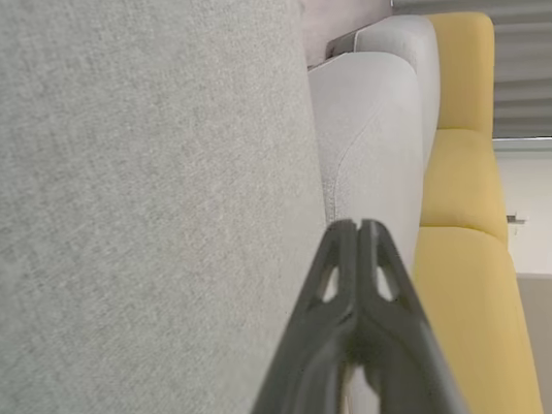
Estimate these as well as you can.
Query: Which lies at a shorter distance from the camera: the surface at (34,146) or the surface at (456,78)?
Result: the surface at (34,146)
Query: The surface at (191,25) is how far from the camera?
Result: 213 millimeters
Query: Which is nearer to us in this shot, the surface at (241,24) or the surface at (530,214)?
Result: the surface at (241,24)
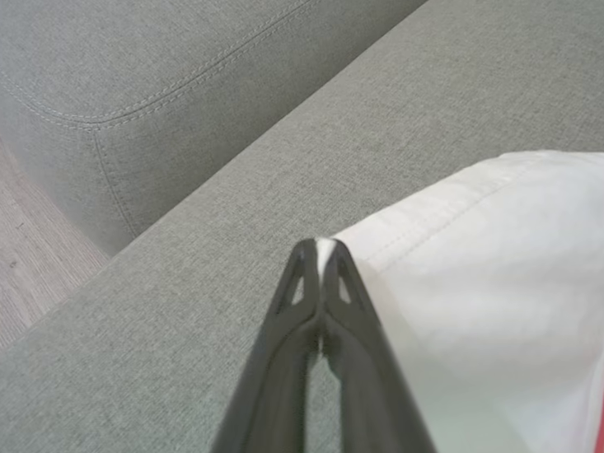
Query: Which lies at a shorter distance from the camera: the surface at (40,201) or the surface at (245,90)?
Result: the surface at (245,90)
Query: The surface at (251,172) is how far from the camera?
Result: 218 millimeters
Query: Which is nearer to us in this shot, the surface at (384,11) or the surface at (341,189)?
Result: the surface at (341,189)
